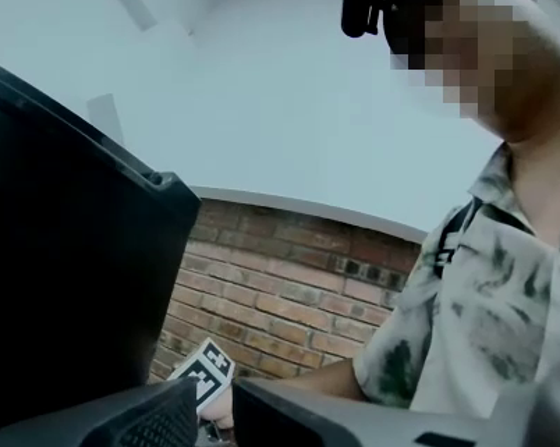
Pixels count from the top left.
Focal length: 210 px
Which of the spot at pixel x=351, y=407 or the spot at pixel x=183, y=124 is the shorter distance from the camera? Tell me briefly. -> The spot at pixel x=351, y=407.
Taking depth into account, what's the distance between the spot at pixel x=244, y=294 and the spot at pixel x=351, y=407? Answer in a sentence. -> I'd say 0.600 m.
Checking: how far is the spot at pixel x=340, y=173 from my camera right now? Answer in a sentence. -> It's about 0.558 m away.
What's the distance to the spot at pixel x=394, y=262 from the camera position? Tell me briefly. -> Roughly 0.642 m from the viewpoint.
